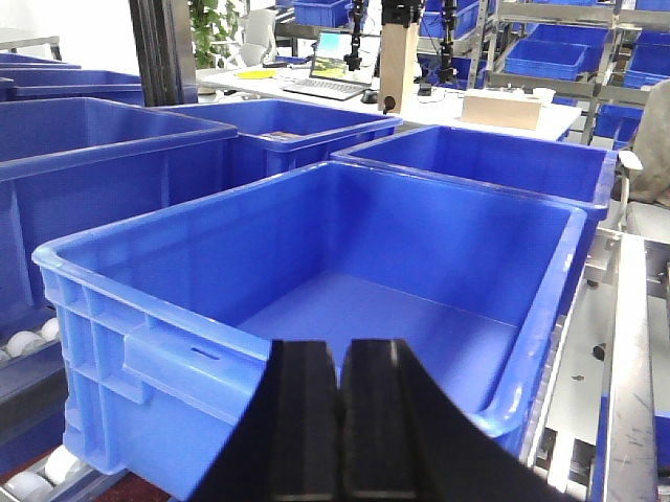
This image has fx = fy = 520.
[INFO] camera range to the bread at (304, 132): bread not visible
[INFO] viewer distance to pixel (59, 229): 54 cm
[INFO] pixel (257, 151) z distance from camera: 77 cm
